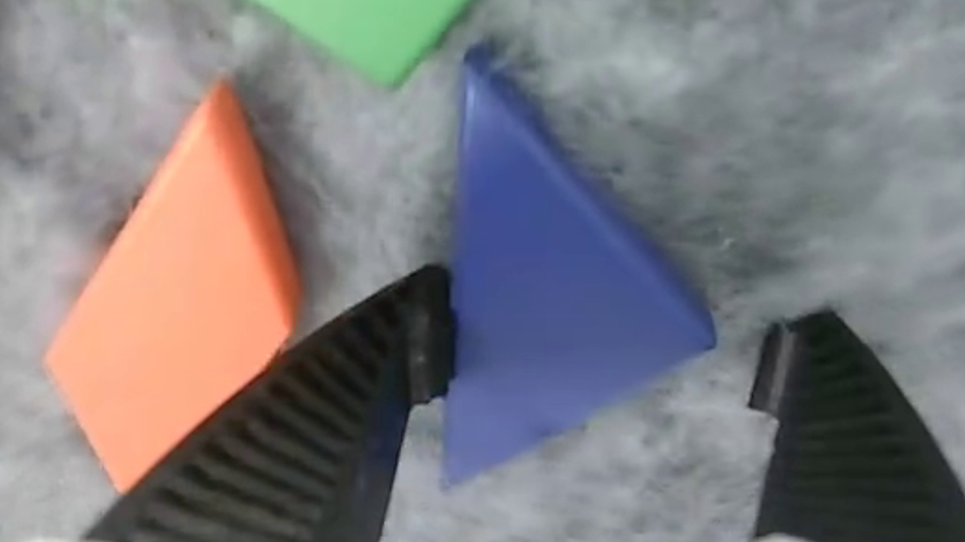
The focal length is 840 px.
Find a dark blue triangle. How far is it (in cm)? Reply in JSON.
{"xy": [572, 312], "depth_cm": 12.0}
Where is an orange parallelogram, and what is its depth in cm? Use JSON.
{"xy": [184, 312], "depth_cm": 11.9}
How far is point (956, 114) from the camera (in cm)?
10.0
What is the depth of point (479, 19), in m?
0.099
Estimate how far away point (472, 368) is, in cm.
12.5
